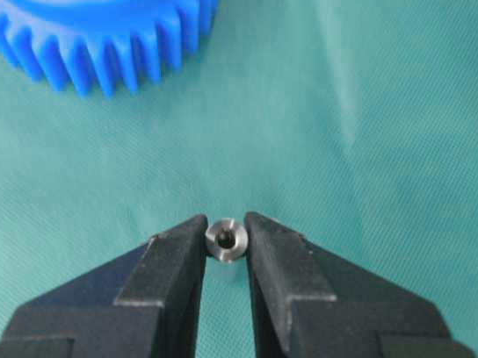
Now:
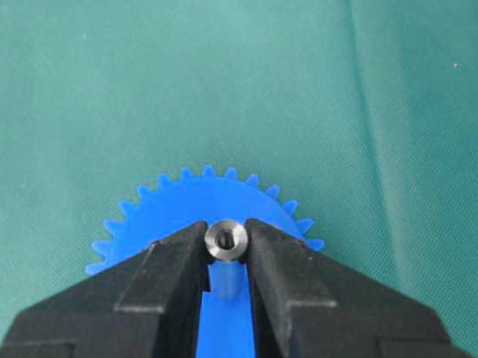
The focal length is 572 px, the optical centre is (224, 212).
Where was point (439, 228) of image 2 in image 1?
out of view
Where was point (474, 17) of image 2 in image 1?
out of view
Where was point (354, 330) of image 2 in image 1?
on the gripper
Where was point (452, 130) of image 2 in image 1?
out of view
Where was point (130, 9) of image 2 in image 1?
out of view
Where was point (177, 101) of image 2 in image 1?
out of view
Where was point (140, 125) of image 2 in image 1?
out of view
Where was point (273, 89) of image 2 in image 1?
out of view
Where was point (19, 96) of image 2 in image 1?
out of view
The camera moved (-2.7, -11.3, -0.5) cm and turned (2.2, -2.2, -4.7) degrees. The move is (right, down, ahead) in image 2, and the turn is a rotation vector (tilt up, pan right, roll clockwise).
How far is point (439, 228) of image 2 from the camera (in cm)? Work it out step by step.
In image 1: out of view, so can't triangulate
Depth by eye ≈ 21.5 cm
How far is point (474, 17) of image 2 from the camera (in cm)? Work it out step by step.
In image 1: out of view, so can't triangulate
Depth by eye ≈ 23.8 cm
